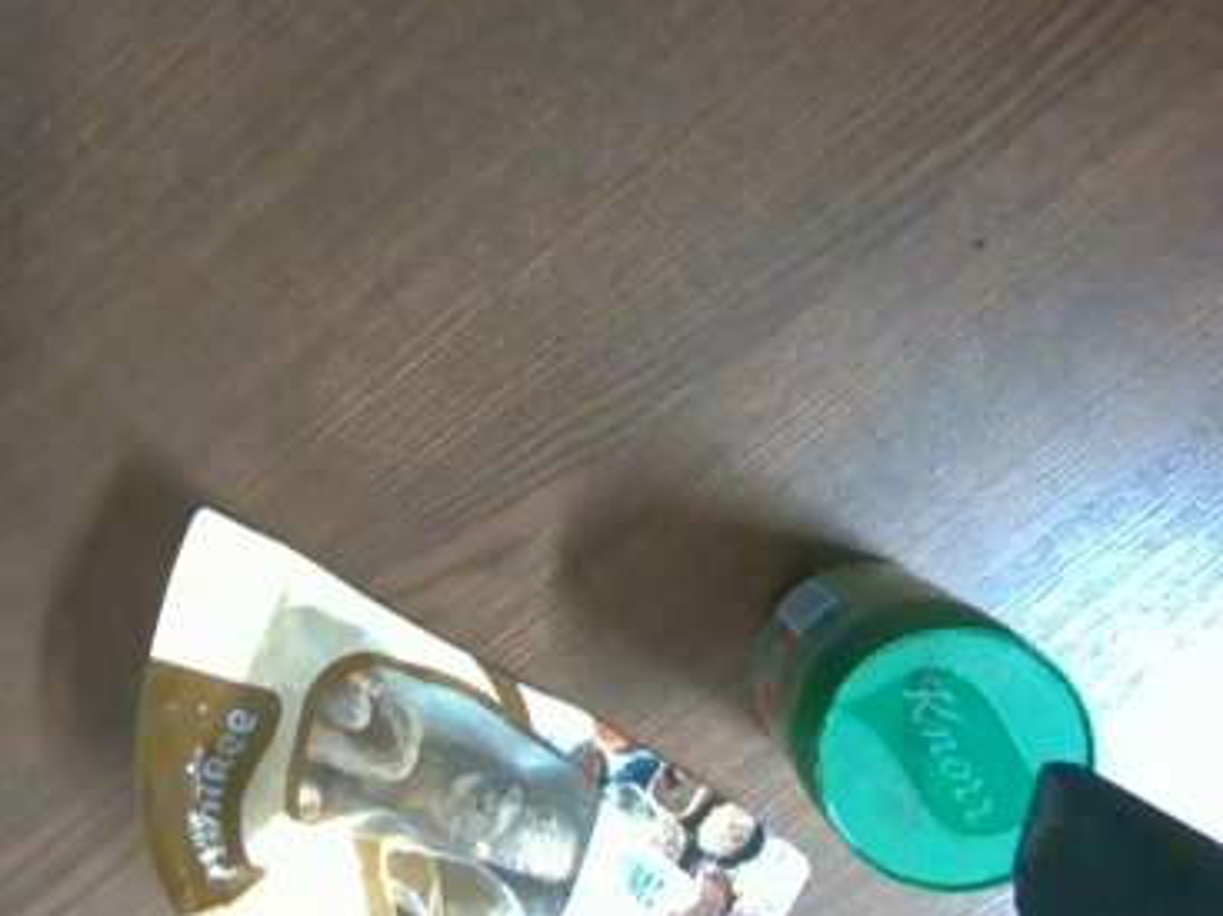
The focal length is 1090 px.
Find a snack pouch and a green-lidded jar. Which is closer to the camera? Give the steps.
Snack pouch: pixel (368, 781), depth ≈ 31.3 cm
Green-lidded jar: pixel (924, 711), depth ≈ 25.4 cm
Depths: 25.4 < 31.3
Closer: green-lidded jar
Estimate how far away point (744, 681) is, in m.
0.340
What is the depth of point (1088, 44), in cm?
32.0
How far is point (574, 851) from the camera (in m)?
0.313
